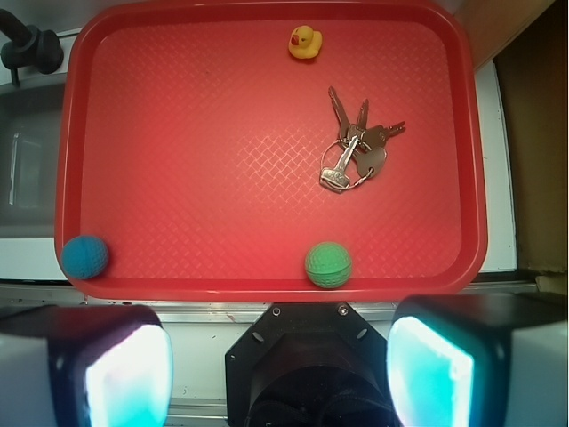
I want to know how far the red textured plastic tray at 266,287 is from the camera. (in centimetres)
27.0cm
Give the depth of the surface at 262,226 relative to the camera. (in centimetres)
28.7cm
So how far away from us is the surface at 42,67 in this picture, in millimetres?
308mm
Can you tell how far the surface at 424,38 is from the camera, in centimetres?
29.5cm
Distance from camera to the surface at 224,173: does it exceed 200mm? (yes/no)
yes
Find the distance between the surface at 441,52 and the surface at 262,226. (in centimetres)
26.3cm
